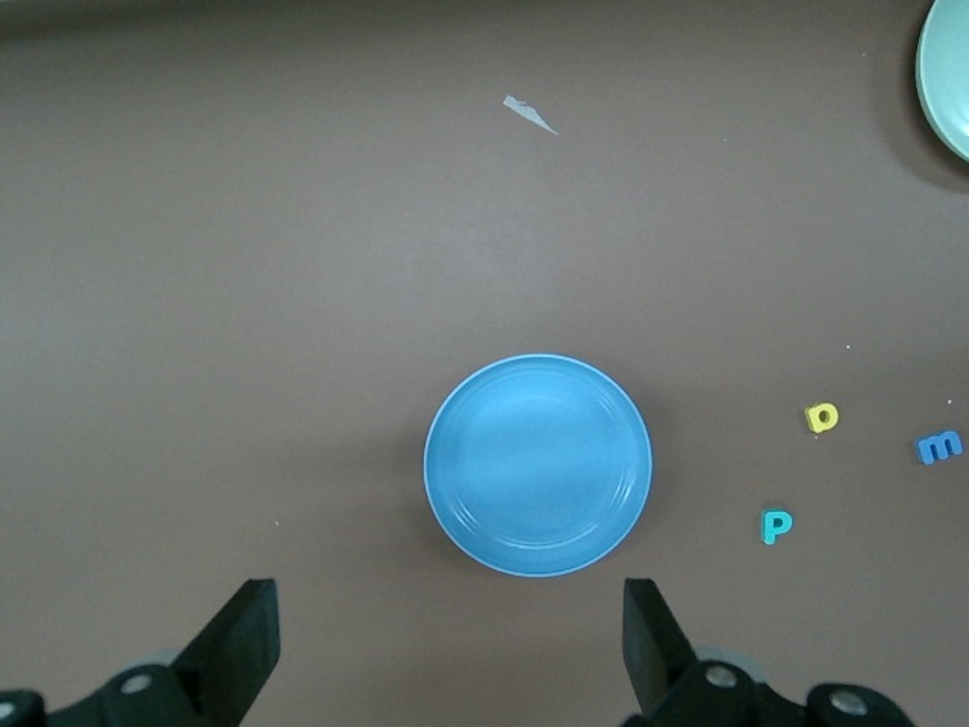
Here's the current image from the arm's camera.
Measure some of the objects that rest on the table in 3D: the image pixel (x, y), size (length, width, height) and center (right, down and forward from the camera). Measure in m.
- blue plate: [536, 465]; [0.192, 0.190, 0.021]; [0.046, 0.090, 0.519] m

